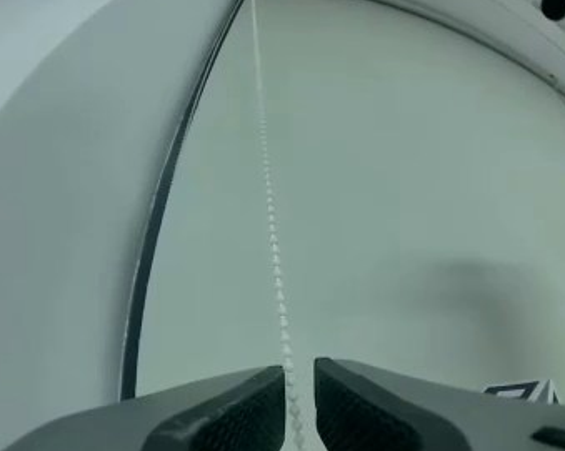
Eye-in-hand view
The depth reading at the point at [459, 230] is 330 millimetres.
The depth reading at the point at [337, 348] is 243 millimetres.
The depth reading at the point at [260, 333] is 243 millimetres.
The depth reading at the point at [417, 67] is 539 millimetres.
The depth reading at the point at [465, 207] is 352 millimetres.
